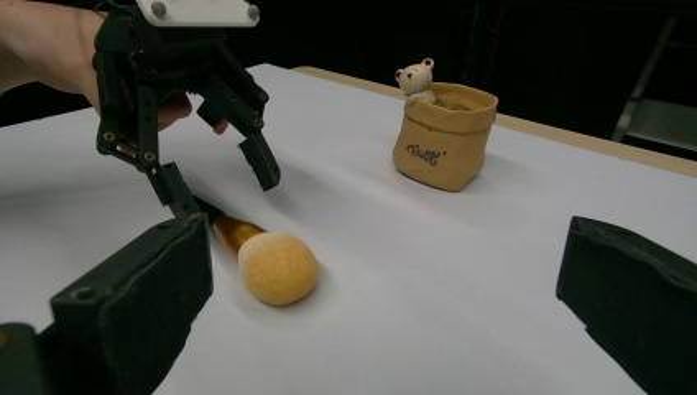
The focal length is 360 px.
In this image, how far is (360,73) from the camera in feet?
5.130

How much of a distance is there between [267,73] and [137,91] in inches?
18.16

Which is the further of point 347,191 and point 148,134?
point 347,191

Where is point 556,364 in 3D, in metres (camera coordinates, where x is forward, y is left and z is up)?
(0.186, -0.110, -0.088)

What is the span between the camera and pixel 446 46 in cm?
135.9

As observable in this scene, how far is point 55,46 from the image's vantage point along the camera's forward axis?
8.70 inches

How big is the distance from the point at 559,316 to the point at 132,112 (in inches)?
11.39

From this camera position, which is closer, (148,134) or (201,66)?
(148,134)

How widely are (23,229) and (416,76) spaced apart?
0.342 m

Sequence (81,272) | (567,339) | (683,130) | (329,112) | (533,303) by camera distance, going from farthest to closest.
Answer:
1. (683,130)
2. (329,112)
3. (81,272)
4. (533,303)
5. (567,339)

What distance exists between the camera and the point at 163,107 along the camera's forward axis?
25.1 centimetres

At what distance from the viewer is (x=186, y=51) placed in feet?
0.745

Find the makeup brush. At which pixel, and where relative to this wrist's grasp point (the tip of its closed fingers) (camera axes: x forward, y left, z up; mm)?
(276, 267), offset (97, 50, -34)

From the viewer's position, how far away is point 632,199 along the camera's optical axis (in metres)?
0.307

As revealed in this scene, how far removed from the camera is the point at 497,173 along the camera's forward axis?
0.349m

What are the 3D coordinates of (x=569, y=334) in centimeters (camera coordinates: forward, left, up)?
(20.1, -12.5, -7.8)

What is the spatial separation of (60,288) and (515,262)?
12.15 inches

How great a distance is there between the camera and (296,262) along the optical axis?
21.4 cm
